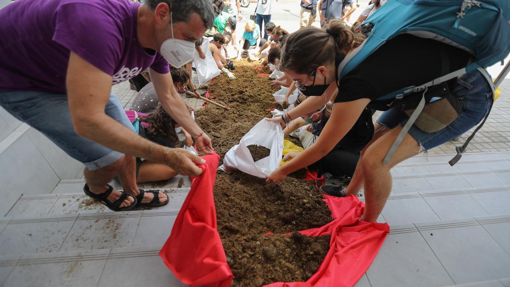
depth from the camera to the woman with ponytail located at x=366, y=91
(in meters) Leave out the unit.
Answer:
1.03
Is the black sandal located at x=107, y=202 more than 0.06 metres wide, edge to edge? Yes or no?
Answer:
Yes.
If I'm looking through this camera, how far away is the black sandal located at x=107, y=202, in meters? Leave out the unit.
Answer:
1.42
